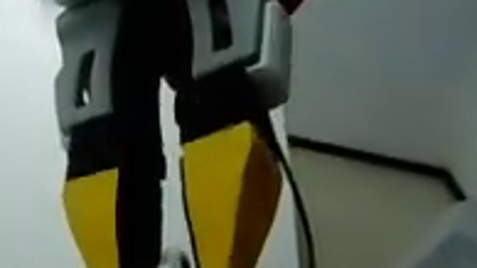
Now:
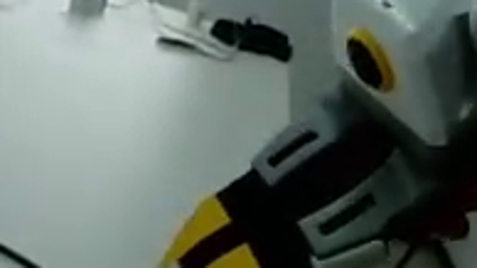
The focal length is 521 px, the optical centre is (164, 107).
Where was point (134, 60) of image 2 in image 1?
hidden
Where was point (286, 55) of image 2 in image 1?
hidden
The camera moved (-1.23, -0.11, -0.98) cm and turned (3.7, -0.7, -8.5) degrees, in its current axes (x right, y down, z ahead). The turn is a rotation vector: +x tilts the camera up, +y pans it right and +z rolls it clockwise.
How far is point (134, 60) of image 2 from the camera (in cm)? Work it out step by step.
Same point in image 1: hidden, so can't triangulate
Depth ≈ 112.2 cm
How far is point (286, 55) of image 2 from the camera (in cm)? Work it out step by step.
Same point in image 1: hidden, so can't triangulate
Depth ≈ 178.1 cm
